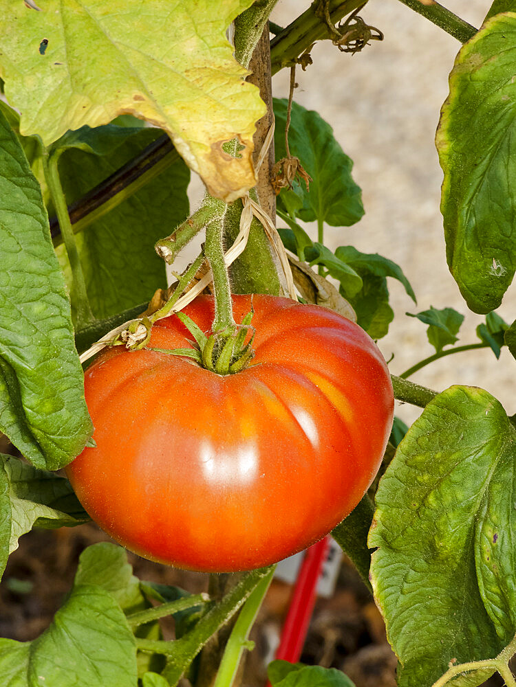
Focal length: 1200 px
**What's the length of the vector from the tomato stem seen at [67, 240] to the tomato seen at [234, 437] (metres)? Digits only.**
0.128

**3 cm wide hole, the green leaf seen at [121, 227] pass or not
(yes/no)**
No

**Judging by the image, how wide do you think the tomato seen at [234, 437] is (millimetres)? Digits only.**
92

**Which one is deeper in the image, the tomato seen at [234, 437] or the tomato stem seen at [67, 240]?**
tomato stem

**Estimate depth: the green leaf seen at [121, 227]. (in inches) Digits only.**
18.8

